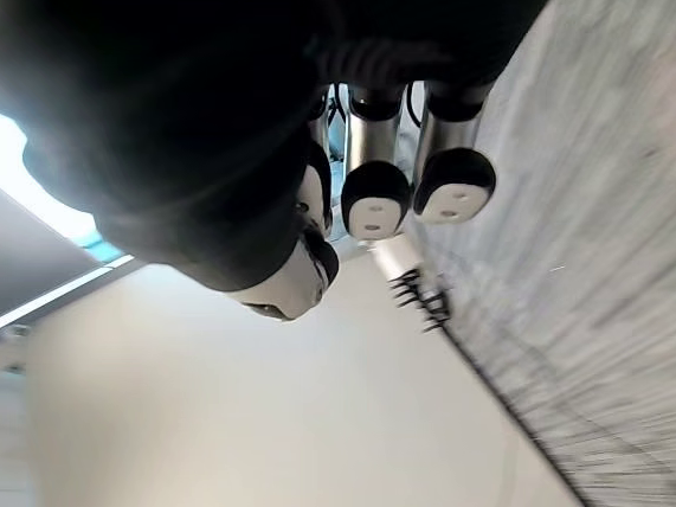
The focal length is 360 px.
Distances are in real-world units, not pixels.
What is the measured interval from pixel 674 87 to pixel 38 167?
32.48 inches

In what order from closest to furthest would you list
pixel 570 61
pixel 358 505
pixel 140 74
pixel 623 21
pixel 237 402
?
pixel 140 74, pixel 623 21, pixel 570 61, pixel 358 505, pixel 237 402

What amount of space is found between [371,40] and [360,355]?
7.536 ft

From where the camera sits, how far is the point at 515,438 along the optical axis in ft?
6.316

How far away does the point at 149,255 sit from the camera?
3.07 inches

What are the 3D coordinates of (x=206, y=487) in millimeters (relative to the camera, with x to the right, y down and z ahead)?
(-768, 1366, 2038)

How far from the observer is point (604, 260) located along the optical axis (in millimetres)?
911

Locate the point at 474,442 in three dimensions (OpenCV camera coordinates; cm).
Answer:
(72.7, 101.4, 195.1)

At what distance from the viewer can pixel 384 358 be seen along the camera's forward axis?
2235 mm

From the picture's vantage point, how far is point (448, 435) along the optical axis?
6.515 ft

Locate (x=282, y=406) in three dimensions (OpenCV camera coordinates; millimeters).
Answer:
(-345, 947, 2183)

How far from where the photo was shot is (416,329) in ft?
7.512

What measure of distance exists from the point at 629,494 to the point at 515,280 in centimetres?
88.5

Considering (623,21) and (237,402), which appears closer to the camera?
(623,21)

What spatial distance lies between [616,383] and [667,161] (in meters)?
0.743

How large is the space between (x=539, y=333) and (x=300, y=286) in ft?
4.903

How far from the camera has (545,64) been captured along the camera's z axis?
78.8 cm

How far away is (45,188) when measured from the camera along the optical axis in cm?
6.3

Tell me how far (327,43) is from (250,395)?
2.434 m

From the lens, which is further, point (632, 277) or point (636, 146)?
point (632, 277)

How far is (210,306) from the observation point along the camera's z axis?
2.579m

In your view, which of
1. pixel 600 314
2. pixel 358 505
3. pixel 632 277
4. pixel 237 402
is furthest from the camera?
pixel 237 402

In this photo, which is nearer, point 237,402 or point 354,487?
point 354,487
